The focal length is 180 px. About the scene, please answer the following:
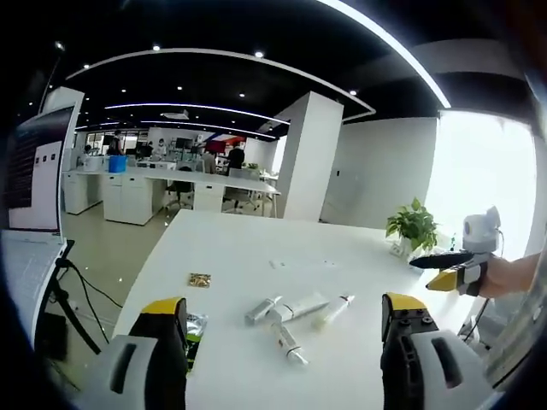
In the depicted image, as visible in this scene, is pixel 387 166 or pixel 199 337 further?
pixel 387 166

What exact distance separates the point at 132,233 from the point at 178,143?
3.704 m

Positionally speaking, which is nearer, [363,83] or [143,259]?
[143,259]

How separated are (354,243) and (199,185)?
1.964 m

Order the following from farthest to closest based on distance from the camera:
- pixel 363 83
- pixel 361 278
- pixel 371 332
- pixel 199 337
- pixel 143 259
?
pixel 363 83, pixel 143 259, pixel 361 278, pixel 371 332, pixel 199 337

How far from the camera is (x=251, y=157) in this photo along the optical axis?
17.643 feet

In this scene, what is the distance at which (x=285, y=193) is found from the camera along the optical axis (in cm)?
298.3

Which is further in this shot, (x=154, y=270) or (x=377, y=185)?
(x=377, y=185)

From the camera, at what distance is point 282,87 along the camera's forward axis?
285.0 centimetres

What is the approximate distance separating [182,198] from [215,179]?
1.065 m

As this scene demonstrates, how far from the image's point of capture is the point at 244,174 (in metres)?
3.513

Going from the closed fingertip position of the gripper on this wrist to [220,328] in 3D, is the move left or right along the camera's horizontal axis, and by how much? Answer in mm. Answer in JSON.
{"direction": "left", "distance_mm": 128}

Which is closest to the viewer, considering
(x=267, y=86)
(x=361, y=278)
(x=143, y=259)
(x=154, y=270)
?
(x=154, y=270)

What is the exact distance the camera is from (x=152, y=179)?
2.112 metres

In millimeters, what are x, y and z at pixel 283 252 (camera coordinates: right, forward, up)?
(9, 754, -153)

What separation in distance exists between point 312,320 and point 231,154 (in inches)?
167.72

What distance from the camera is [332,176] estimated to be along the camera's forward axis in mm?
3832

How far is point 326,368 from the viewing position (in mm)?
256

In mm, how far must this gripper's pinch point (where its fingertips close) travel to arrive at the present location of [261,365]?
265

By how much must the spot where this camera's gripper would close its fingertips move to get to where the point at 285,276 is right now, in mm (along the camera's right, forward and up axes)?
(18, 456, -150)

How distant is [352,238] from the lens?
1.119m

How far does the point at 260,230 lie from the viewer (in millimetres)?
951

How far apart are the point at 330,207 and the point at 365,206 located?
95.7 cm

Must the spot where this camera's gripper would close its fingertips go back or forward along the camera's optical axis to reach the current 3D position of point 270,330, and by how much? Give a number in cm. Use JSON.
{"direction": "forward", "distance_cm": 22.3}

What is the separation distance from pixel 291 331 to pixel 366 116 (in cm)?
373.7

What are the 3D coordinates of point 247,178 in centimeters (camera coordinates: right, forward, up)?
(-68.2, 354.2, 75.0)

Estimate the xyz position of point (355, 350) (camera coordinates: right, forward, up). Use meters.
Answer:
(0.169, 0.302, -0.307)
